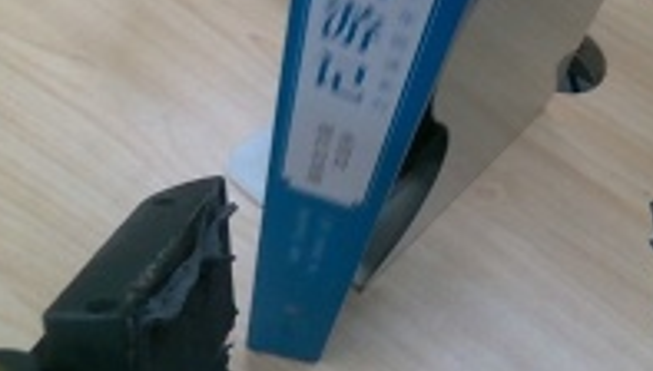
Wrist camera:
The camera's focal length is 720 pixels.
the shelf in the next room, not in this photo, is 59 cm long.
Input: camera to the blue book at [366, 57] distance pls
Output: about 13.7 centimetres
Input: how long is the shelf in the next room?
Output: 59 cm
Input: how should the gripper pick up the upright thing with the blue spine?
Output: grip it gently by its two flat sides and keep it upright so it doesn't tip over.
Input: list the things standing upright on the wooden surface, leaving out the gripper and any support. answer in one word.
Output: book
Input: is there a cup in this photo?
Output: no, there isn't
